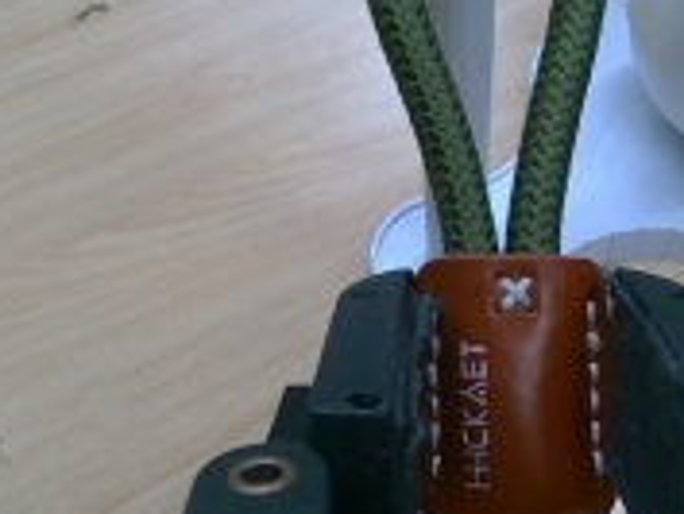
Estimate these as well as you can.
In camera coordinates, point (256, 469) has a depth of 7.3 cm.
In this image, the depth of the keychain at (508, 392) is roughly 9.1 cm.
Point (264, 260) lies at roughly 30.0 cm from the camera.
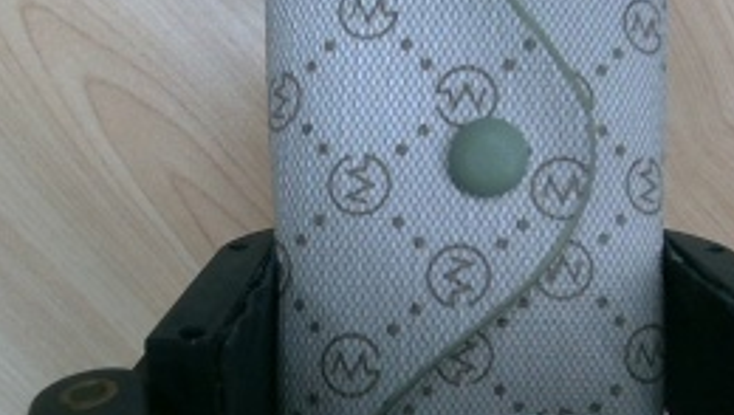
In camera coordinates, the grey patterned pouch at (467, 159) has a depth of 7.1 cm.
In this image, the depth of point (334, 182) is roughly 7.4 cm.
Point (599, 63) lies at roughly 7.4 cm from the camera.
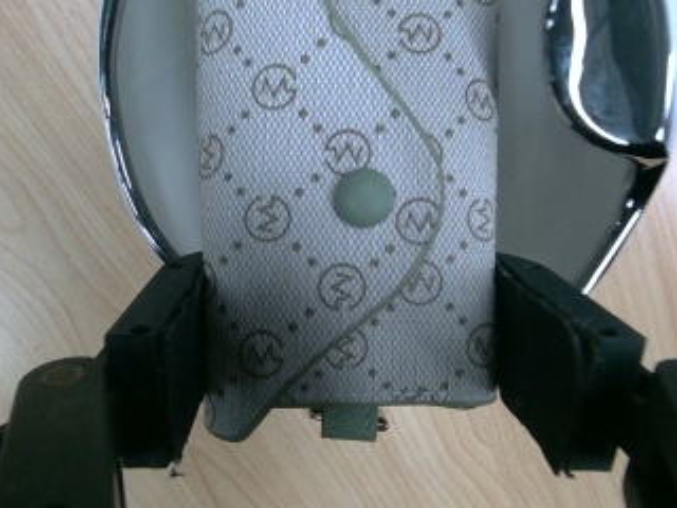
In camera coordinates, point (587, 327) has a depth of 6.7 cm.
In this image, the depth of point (369, 333) is roughly 7.5 cm.
The grey patterned pouch at (348, 212) lies at roughly 7.3 cm from the camera.
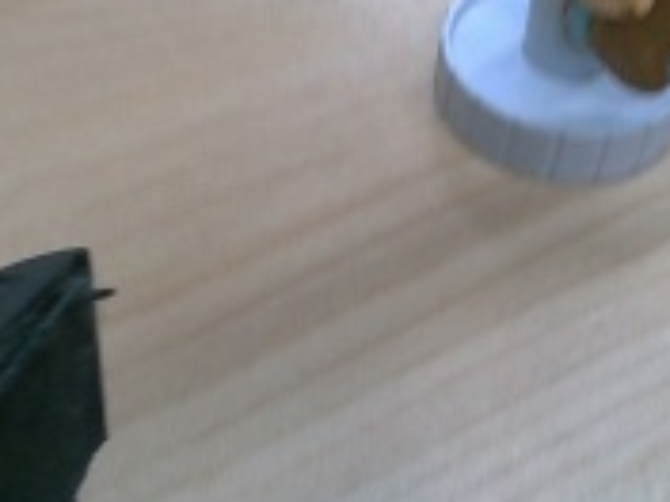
In camera coordinates, point (249, 62) has a depth of 20.6 cm.
In this image, the depth of point (20, 39) is roughly 21.1 cm.
Point (569, 241) lies at roughly 17.4 cm from the camera.
